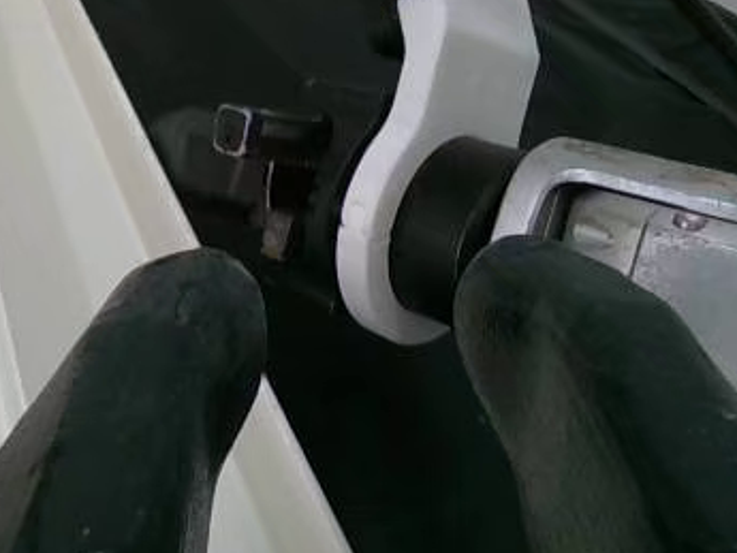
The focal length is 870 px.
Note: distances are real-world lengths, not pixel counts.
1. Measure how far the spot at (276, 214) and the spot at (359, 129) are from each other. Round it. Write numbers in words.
three centimetres
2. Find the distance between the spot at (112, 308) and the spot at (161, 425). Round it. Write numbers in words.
two centimetres
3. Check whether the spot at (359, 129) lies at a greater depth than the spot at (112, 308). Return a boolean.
true
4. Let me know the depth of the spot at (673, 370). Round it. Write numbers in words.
seven centimetres
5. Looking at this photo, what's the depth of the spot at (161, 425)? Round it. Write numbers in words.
seven centimetres
